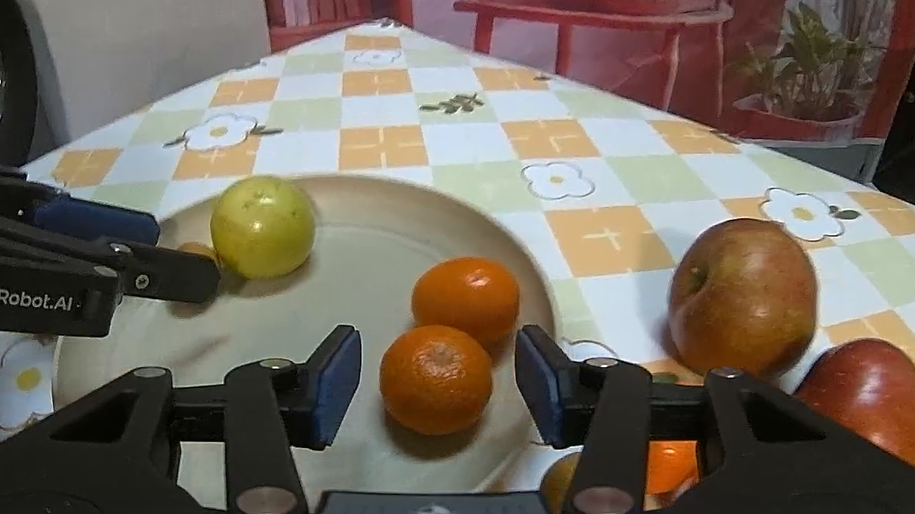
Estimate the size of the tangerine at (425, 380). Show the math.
Real size ≈ 3.7 cm
Edges: (379, 380), (491, 380)
Apparent size = 491 - 379 = 112 px
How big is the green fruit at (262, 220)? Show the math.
Real size ≈ 4.5 cm
Edges: (262, 176), (262, 277)
Apparent size = 277 - 176 = 101 px
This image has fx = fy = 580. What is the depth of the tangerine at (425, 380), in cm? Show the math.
Depth = focal length * real size / apparent size = 580 * 3.7 / 112 = 19.2 cm
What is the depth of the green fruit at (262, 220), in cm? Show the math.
Depth = focal length * real size / apparent size = 580 * 4.5 / 101 = 25.8 cm
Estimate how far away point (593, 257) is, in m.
0.272
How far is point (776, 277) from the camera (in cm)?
17.6
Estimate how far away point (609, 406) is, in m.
0.081
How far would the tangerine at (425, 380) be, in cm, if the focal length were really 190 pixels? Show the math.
Depth = focal length * real size / apparent size = 190 * 3.7 / 112 = 6.3 cm
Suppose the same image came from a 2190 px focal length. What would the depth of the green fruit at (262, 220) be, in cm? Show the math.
Depth = focal length * real size / apparent size = 2190 * 4.5 / 101 = 97.6 cm
